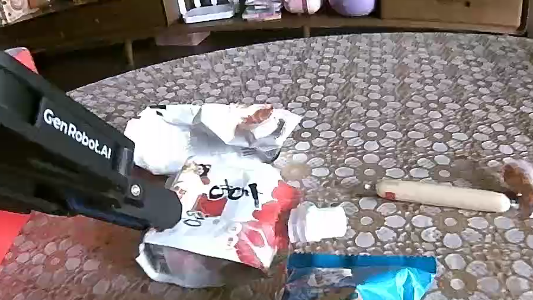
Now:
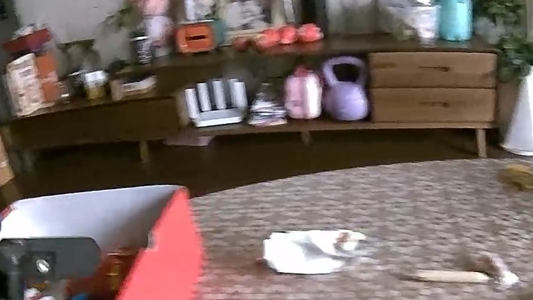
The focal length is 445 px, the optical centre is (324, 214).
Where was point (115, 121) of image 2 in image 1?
[98, 21]
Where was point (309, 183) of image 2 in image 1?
[254, 54]
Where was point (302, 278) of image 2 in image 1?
hidden
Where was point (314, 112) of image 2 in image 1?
[314, 6]
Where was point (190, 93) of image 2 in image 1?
out of view
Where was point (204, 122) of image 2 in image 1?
[194, 18]
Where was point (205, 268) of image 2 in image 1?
hidden
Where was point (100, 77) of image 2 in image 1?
out of view
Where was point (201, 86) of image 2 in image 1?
out of view
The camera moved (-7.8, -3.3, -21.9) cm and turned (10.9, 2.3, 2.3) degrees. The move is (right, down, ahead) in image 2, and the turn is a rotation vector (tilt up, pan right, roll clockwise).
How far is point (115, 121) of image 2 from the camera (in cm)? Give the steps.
Match in image 1: (98, 21)
Lens distortion: too large to triangulate
Depth ≈ 194.3 cm
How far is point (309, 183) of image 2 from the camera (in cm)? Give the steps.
Match in image 1: (254, 54)
Lens distortion: too large to triangulate
Depth ≈ 70.7 cm
